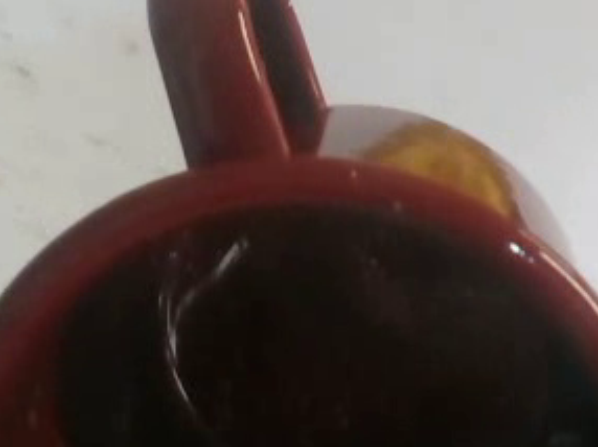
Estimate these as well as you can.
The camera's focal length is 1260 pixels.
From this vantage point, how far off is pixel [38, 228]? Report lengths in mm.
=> It's about 359 millimetres away.
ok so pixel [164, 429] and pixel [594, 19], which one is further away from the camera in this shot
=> Pixel [594, 19].
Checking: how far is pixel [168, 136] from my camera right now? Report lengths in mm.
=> The camera is 397 millimetres from pixel [168, 136].
